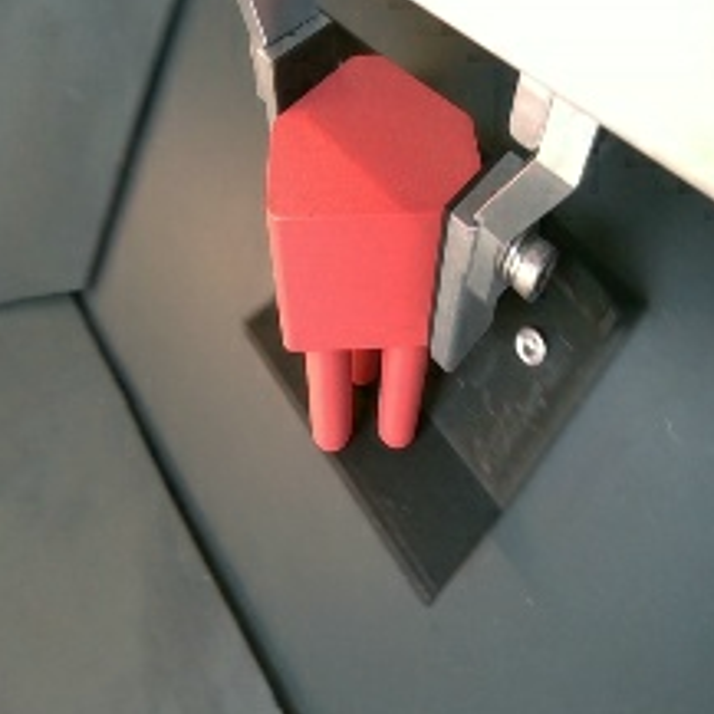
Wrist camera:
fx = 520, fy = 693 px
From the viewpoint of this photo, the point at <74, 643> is 11.1in away.
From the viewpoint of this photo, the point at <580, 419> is 7.4in away.
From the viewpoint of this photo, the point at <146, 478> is 12.5in away.
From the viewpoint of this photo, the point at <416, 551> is 7.6in away.
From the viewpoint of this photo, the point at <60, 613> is 11.3in away.
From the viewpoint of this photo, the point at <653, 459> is 7.0in away.
